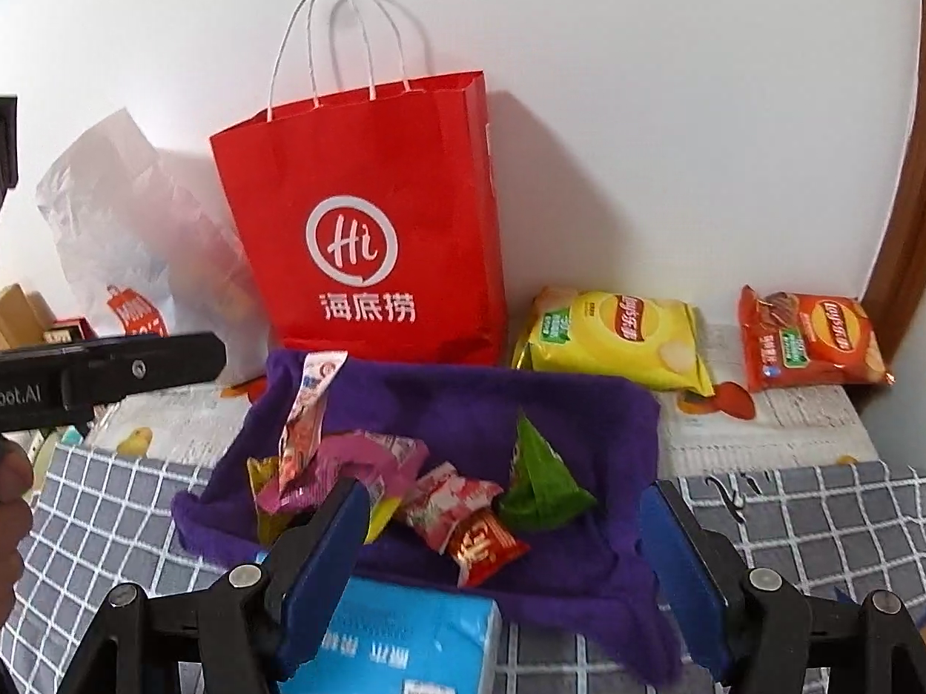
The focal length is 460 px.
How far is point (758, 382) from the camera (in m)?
0.408
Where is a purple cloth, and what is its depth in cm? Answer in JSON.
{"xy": [593, 411], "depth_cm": 37.7}
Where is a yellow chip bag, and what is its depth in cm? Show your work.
Pixel: (615, 337)
Edges: (528, 321), (702, 353)
Size in pixels = sqrt((702 - 528)**2 + (353 - 321)**2) = 177 px
True size ~ 17.3 cm
Depth = focal length * true size / size in pixels = 460 * 17.3 / 177 = 45.0 cm
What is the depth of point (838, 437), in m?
0.354
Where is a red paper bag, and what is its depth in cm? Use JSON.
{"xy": [371, 233], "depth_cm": 34.5}
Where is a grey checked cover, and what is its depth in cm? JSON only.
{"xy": [793, 530], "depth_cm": 28.5}
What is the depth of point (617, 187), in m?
0.409
